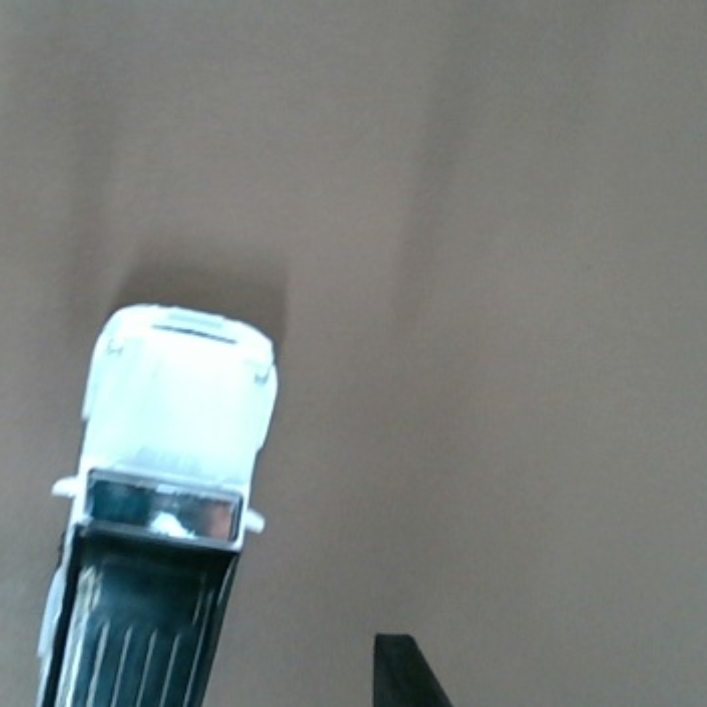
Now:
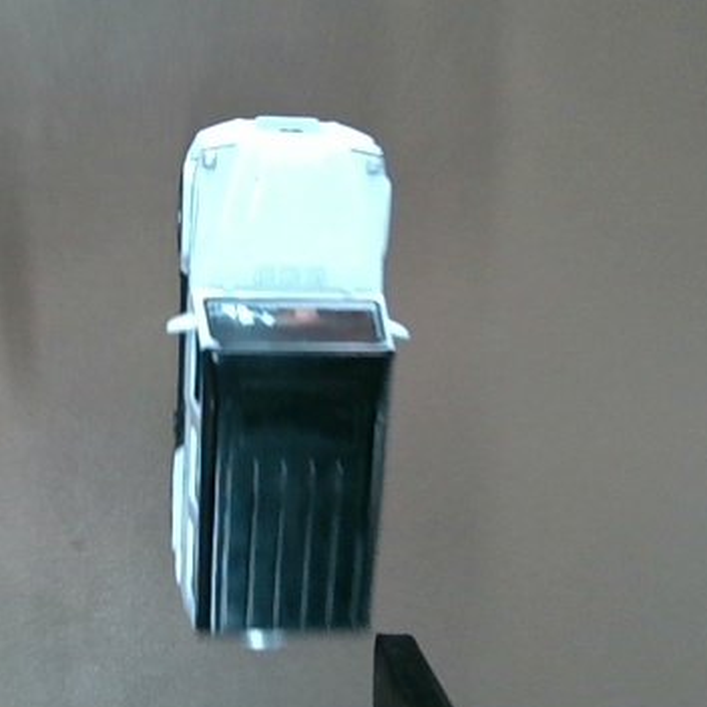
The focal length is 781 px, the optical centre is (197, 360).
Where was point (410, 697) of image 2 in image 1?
on the gripper
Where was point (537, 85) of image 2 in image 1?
[335, 653]
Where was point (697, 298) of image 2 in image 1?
out of view
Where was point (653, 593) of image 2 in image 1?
out of view
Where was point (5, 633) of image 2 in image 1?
out of view
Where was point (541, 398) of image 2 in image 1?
out of view
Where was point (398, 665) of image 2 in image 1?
on the gripper
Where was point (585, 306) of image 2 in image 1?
out of view
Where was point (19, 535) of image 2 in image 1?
out of view
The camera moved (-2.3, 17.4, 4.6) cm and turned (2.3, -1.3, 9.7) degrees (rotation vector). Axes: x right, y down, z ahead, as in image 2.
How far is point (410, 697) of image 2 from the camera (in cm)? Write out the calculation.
In image 1: it moves with the camera, so can't triangulate
Estimated depth: about 12.4 cm
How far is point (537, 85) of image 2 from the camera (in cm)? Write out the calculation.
In image 1: (335, 653)
Lens distortion: small
Without the rotation = (335, 653) rotated by (-2.3, 1.3, -9.7) degrees = (407, 661)
Parallax in y = 661 - 85 = 576 px
Pixels from centre = 661 - 360 = 301 px
Depth = (focal length * move down - pixels from centre * move ahead) / parallax = (781 * 17.4 - 301 * 4.6) / 576 = (13589.4 - 1384.6) / 576 = 12204.8 / 576 = 21.2 cm
